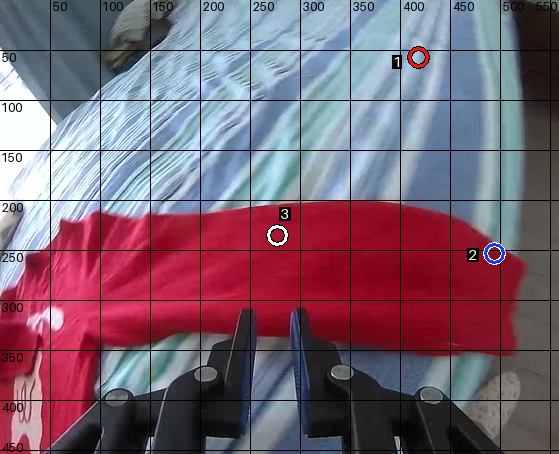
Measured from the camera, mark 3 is 193 millimeters away.
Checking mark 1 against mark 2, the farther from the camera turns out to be mark 1.
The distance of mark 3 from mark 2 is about 146 millimeters.
